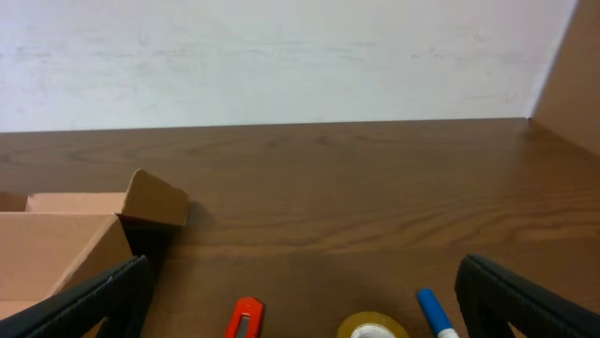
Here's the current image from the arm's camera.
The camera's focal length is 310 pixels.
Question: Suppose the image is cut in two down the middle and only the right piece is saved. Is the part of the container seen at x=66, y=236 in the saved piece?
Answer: No

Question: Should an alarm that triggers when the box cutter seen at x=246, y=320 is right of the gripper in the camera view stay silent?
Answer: Yes

